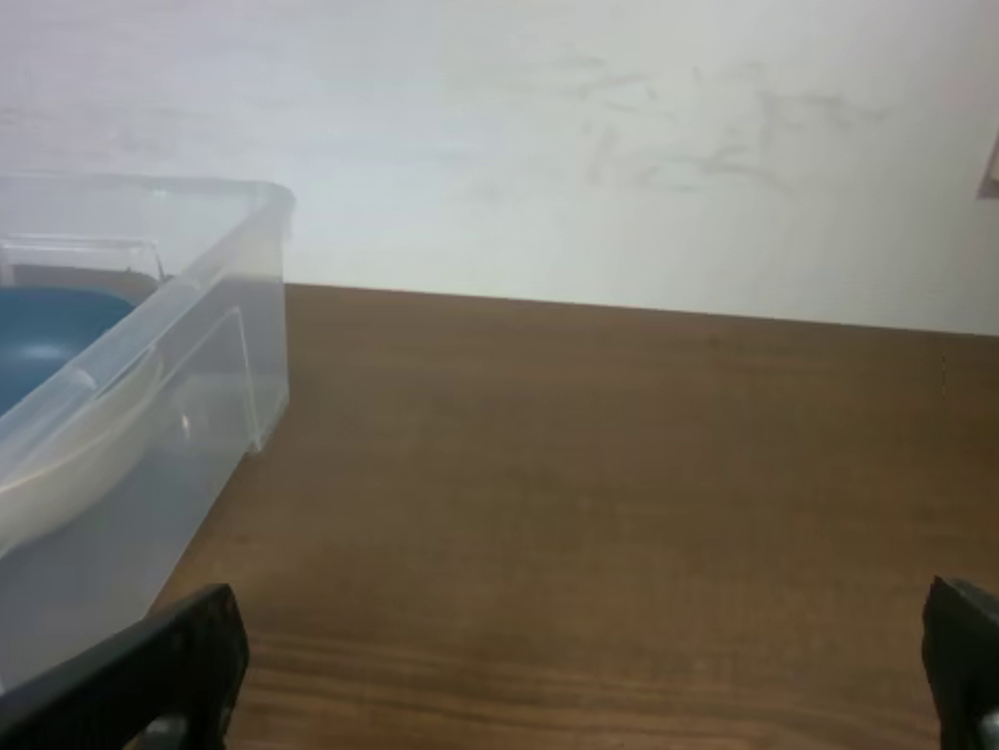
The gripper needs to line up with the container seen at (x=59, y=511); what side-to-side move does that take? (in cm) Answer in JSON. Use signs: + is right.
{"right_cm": -16.9}
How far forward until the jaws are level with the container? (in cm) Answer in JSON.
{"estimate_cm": 10.9}
